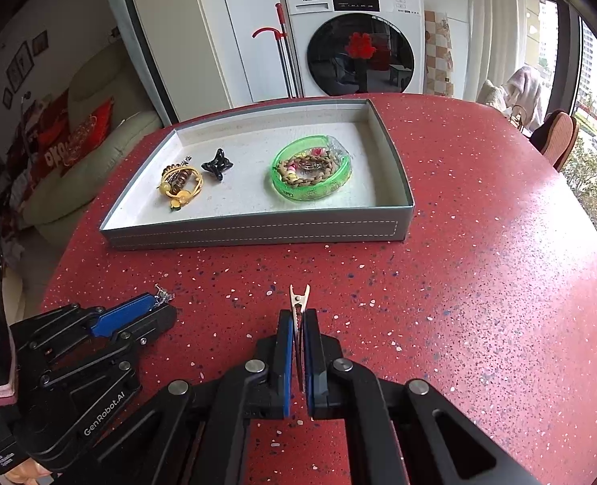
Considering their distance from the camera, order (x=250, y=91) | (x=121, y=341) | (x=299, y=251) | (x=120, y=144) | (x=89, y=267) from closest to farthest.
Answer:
(x=121, y=341), (x=299, y=251), (x=89, y=267), (x=120, y=144), (x=250, y=91)

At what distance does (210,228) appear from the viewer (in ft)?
0.597

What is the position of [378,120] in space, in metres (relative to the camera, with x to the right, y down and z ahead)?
(0.088, -0.137, 0.242)

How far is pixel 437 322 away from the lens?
136mm

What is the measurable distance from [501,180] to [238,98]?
1.039 metres

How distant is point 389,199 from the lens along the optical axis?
0.201 meters

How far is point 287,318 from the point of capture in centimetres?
10.5

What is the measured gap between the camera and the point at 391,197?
199 millimetres

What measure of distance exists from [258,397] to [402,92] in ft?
4.301

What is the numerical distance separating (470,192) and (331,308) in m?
0.184

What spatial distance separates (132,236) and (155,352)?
0.370 feet

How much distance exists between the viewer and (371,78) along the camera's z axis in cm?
94.9

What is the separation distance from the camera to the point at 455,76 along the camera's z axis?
88.6cm

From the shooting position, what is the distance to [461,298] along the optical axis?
0.142 m

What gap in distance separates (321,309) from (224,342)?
6.9 cm

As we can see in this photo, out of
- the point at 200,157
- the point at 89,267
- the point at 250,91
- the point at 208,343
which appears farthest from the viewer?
the point at 250,91

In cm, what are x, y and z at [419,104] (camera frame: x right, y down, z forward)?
(20.7, -24.0, 34.0)

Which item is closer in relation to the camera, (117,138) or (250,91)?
(117,138)

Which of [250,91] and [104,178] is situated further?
[250,91]

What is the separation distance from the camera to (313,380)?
0.067 m

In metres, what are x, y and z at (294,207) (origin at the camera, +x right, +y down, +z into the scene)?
(-0.004, -0.030, 0.212)

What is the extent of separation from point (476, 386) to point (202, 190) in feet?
0.978

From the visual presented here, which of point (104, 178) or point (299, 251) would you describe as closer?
point (299, 251)
